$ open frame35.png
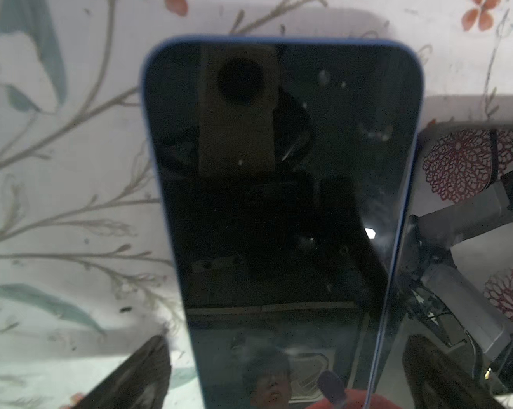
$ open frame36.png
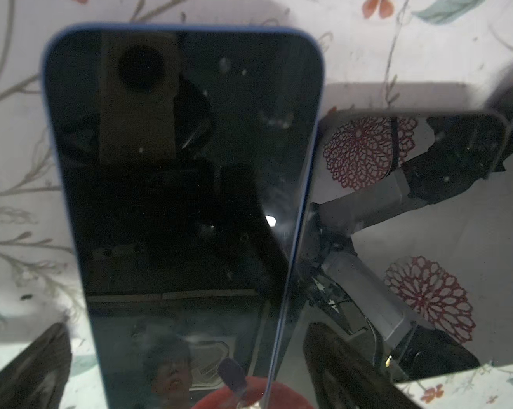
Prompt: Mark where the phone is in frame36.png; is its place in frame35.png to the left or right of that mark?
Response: Right

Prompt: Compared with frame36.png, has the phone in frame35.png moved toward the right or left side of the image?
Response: Right

